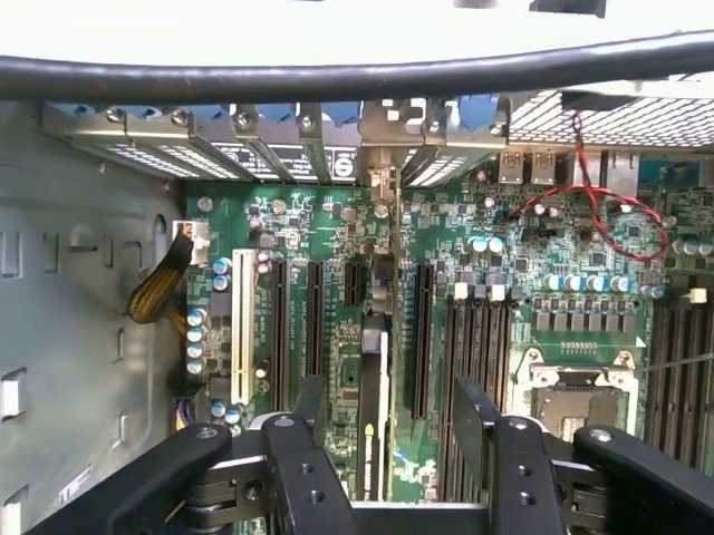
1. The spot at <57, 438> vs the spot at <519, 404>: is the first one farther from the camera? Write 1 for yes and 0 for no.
0
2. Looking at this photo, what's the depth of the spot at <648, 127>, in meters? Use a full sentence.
Looking through the camera, the spot at <648, 127> is about 0.185 meters away.
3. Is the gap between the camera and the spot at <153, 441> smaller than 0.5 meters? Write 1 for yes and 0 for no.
1
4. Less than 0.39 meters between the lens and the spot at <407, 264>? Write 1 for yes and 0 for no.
1
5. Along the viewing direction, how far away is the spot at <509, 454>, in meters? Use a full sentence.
The estimated depth of the spot at <509, 454> from the camera is 0.090 meters.
